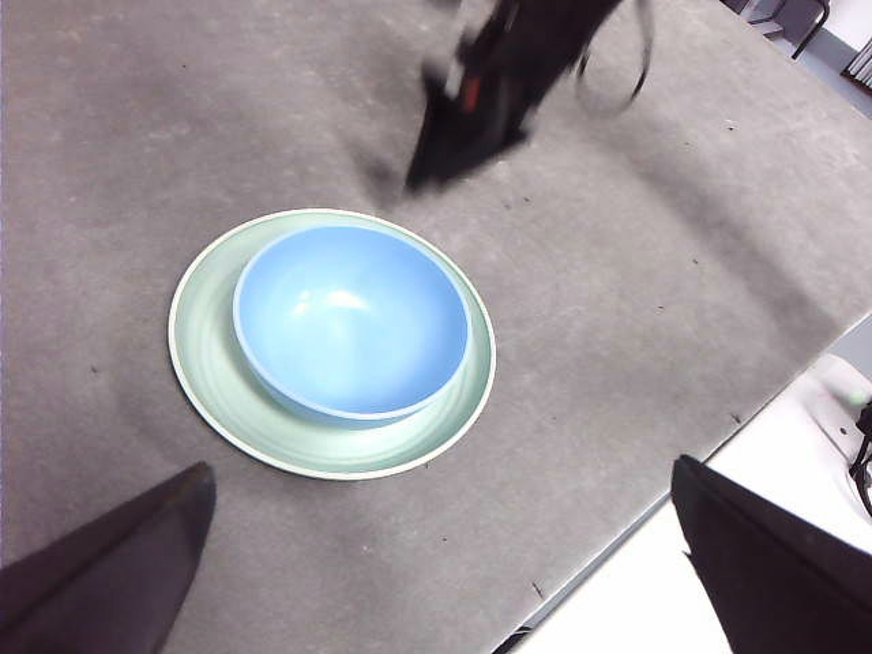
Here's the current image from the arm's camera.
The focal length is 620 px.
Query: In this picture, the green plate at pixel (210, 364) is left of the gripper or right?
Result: Left, that's it.
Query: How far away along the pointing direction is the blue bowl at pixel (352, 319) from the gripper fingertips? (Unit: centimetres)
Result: Around 28.6 centimetres to go.
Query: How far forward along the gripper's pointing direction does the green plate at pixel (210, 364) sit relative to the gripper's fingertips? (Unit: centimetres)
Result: 23.7 centimetres in the pointing direction.
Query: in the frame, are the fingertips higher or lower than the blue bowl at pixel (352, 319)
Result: In the frame, the fingertips appear lower than the blue bowl at pixel (352, 319).
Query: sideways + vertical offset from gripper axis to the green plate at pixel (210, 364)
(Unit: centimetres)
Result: It's 14.3 centimetres left and 8.0 centimetres down in the gripper's frame.
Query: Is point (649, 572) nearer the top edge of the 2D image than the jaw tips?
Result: No.
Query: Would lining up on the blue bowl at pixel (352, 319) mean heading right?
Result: no
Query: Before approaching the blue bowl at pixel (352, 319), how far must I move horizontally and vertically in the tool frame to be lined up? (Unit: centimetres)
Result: To line the gripper up with the blue bowl at pixel (352, 319) in its own frame, it should move 6.4 centimetres left and 6.9 centimetres down.
